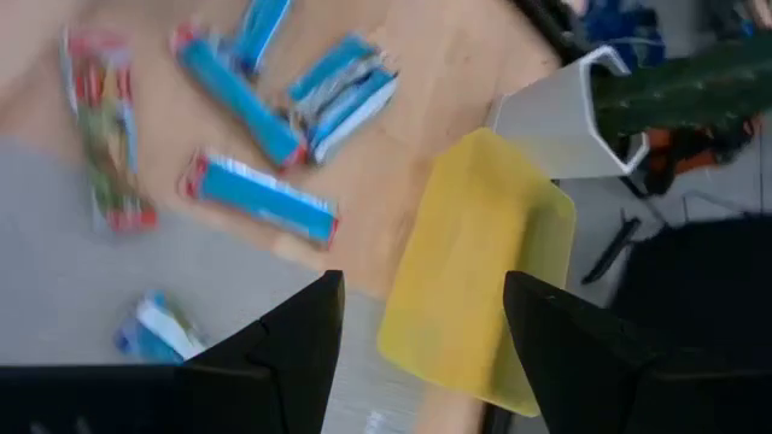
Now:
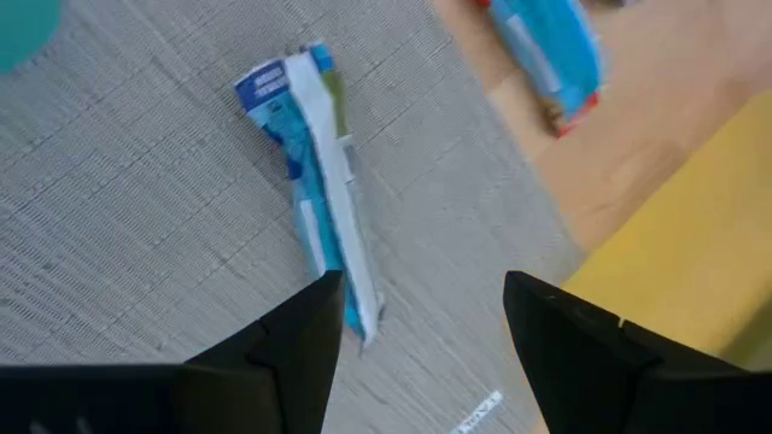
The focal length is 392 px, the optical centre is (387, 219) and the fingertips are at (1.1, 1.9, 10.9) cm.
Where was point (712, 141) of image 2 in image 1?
[423, 201]
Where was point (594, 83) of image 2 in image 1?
[327, 218]
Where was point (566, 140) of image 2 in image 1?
[334, 247]
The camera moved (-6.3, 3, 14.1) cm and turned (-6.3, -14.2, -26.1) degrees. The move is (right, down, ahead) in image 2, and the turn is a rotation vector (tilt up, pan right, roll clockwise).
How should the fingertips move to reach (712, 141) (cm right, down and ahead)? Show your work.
Same point in image 1: (423, 201)
Lens distortion: small
With the camera's turn undone = (423, 201) rotated by (6.3, 14.2, 26.1) degrees = (538, 198)
Parallax in x = 538 - 712 = -174 px
Pixels from centre = 538 - 387 = 151 px
Depth = (focal length · move right - pixels from centre · move ahead) / parallax = (392 · (-6.3) - 151 · 14.1) / (-174) = (-2469.6 - 2129.1) / (-174) = -4598.7 / (-174) = 26.4 cm
Right of the camera ≈ 22.2 cm
Down from the camera ≈ -5.3 cm
Offset = (right, down, depth) - fingertips = (22.2, -5.3, 26.4) - (1.1, 1.9, 10.9) = (21.1, -7.2, 15.5) cm
Would closing now pinch that exact spot? no
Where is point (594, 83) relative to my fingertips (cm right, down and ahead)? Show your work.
Same point in image 1: (327, 218)
Lens distortion: small
With the camera's turn undone = (327, 218) rotated by (6.3, 14.2, 26.1) degrees = (438, 172)
Parallax in x = 438 - 594 = -156 px
Pixels from centre = 438 - 387 = 51 px
Depth = (focal length · move right - pixels from centre · move ahead) / parallax = (392 · (-6.3) - 51 · 14.1) / (-156) = (-2469.6 - 719.1) / (-156) = -3188.7 / (-156) = 20.4 cm
Right of the camera = (x - centre x) · depth / focal length = (594 - 387) · 20.4 / 392 = 10.8 cm
Down from the camera = (y - centre y) · depth / focal length = (83 - 219) · 20.4 / 392 = -7.1 cm
Offset = (right, down, depth) - fingertips = (10.8, -7.1, 20.4) - (1.1, 1.9, 10.9) = (9.7, -9.0, 9.5) cm
Would closing now pinch that exact spot? no
